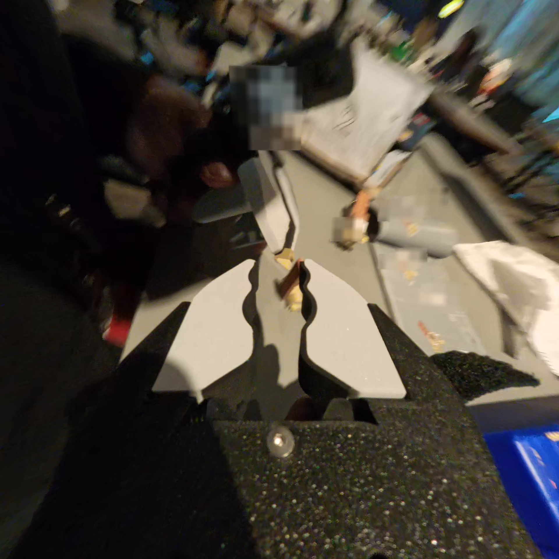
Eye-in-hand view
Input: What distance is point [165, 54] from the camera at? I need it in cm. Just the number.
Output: 49.0
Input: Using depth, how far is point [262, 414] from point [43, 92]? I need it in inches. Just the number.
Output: 9.3
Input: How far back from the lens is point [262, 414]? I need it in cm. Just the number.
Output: 16.9
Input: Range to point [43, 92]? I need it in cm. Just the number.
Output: 13.0
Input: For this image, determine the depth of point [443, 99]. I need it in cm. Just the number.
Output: 227.0
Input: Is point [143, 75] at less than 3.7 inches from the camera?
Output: no
